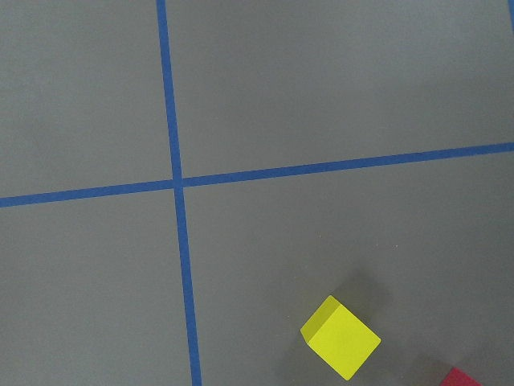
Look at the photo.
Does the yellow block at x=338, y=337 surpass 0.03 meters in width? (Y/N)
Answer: Y
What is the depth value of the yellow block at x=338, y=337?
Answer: about 0.347 meters
